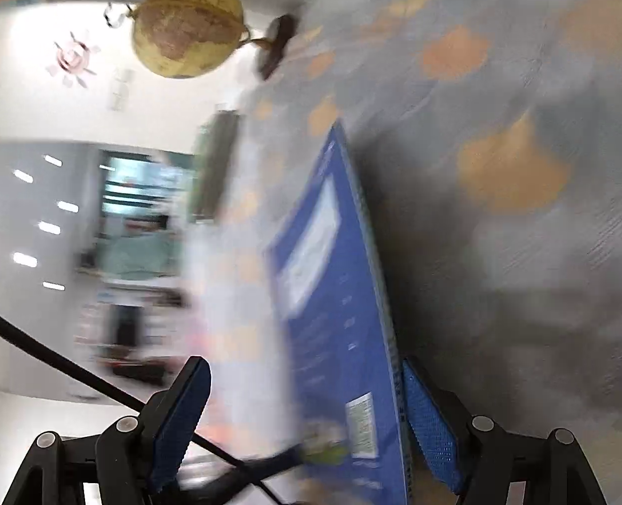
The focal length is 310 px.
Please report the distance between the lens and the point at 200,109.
Estimated at 1577 mm.
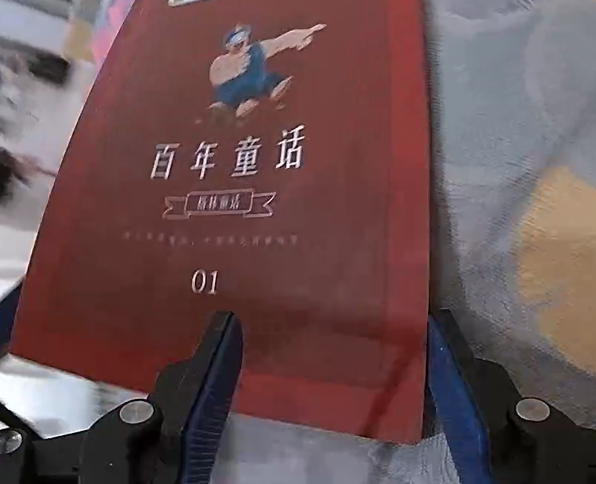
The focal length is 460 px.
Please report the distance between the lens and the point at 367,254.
Estimated at 127 mm.
